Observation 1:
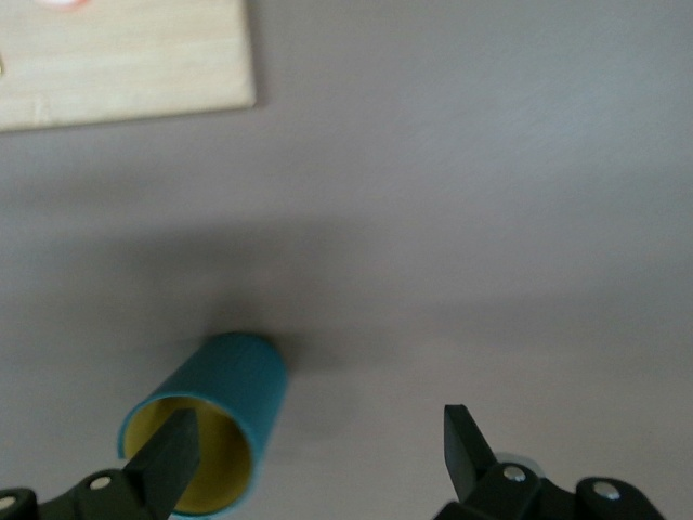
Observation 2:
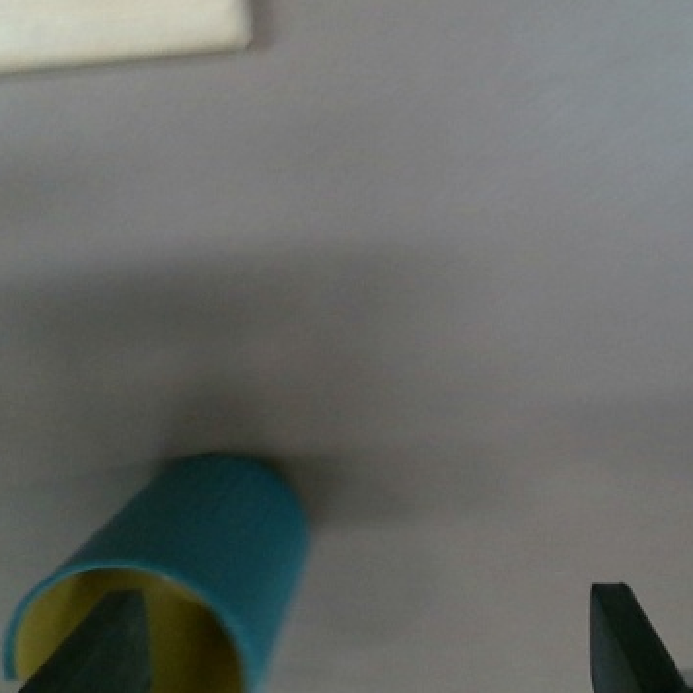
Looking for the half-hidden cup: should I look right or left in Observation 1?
Left
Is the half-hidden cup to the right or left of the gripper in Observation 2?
Left
